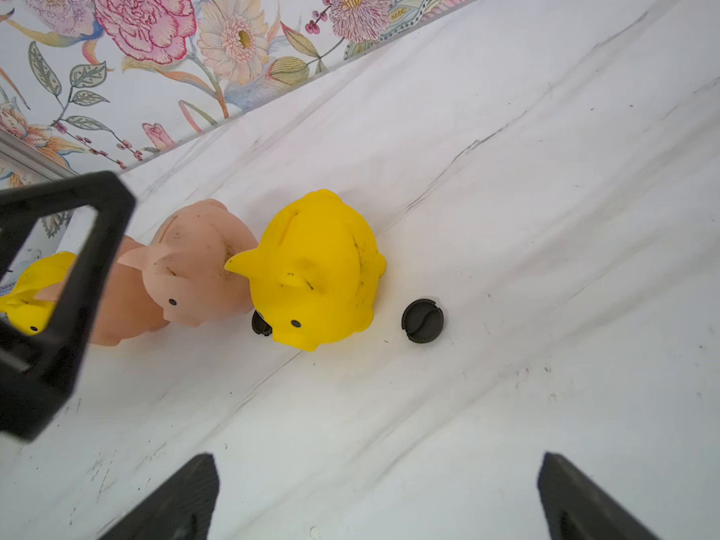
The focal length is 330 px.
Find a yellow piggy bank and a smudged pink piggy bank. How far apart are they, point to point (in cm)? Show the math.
Yellow piggy bank: pixel (314, 268), depth ≈ 22.3 cm
Smudged pink piggy bank: pixel (128, 312), depth ≈ 36.8 cm
Gap in the image plane ≈ 23.4 cm
Depth gap = 36.8 - 22.3 = 14.5 cm
Straight-line distance = sqrt(gap in the image plane^2 + depth gap^2) = sqrt(23.4^2 + 14.5^2) = 27.5 cm
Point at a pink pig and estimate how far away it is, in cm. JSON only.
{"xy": [202, 293], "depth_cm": 31.0}
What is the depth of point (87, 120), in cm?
62.2
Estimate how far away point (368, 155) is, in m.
0.393
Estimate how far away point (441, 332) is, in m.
0.274
